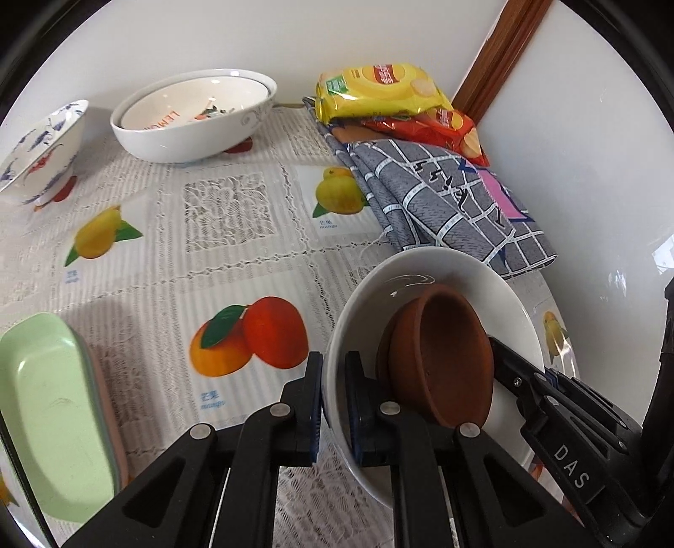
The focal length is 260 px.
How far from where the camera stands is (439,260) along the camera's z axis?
0.12 meters

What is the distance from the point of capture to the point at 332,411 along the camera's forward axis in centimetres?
7.7

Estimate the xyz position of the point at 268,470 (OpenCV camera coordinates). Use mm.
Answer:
(-16, 45, 53)

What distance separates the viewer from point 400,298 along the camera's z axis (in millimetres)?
119

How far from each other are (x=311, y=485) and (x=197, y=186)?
0.27 m

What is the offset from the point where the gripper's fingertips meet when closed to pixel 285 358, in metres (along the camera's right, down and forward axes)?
(-0.032, 0.009, 0.041)

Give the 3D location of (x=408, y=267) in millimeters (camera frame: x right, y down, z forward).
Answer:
(34, -12, 114)

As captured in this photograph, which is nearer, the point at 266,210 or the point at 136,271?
the point at 136,271

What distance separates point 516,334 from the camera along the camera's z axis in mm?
121

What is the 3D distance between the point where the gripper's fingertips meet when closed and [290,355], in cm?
5.2

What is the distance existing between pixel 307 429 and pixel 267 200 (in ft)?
0.67

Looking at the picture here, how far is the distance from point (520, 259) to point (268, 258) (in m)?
0.30

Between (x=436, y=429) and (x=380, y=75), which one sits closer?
(x=436, y=429)

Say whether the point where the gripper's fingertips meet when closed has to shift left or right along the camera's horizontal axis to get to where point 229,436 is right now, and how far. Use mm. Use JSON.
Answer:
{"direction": "left", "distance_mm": 32}

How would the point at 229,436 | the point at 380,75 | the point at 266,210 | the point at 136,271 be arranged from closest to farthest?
the point at 229,436
the point at 136,271
the point at 266,210
the point at 380,75

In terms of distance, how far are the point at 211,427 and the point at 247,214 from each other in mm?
188

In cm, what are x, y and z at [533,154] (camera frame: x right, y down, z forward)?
(40.0, -27.7, 34.1)

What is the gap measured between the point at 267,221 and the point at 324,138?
0.17 m

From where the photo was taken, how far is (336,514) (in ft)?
0.42

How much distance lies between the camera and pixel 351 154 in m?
0.26

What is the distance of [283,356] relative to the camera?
0.17m

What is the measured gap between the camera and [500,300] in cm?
12.5

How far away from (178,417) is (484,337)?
0.19 meters

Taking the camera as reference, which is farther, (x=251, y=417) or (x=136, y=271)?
(x=136, y=271)

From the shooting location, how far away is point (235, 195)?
0.714ft

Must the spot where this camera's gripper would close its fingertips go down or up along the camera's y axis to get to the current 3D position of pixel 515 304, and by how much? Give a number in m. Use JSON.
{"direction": "up", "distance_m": 0.029}

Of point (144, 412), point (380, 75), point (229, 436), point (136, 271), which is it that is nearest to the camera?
point (229, 436)
